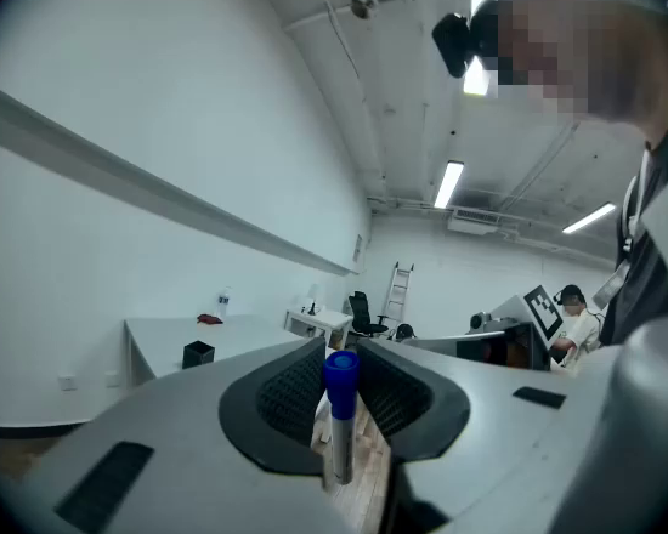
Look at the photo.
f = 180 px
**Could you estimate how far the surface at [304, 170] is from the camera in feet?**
around 4.8 feet

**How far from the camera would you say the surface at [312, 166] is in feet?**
around 5.2 feet

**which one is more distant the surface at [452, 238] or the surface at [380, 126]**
the surface at [452, 238]

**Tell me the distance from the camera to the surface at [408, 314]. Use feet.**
around 12.6 feet

